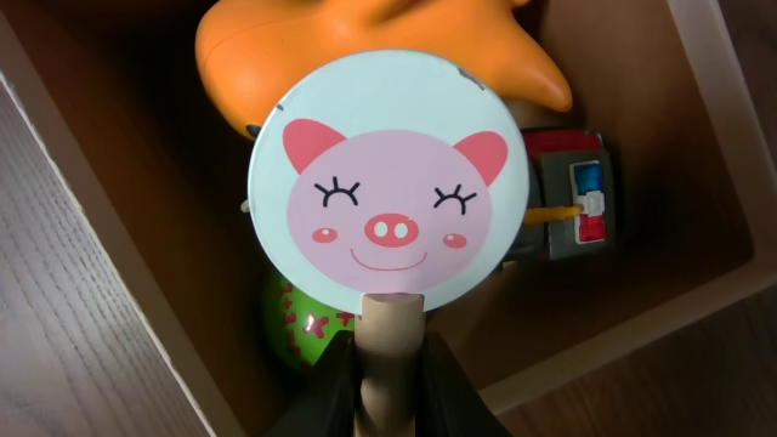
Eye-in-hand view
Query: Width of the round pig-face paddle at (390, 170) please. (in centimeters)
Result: Looks like 5.8 cm.
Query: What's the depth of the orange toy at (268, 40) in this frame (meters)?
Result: I'd estimate 0.143 m.
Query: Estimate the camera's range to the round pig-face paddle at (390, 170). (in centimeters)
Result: Approximately 8.0 cm.
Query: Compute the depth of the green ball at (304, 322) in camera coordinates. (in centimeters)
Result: 14.6 cm from the camera.
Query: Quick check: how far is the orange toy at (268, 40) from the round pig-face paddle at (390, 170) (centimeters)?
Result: Close to 9.4 cm.
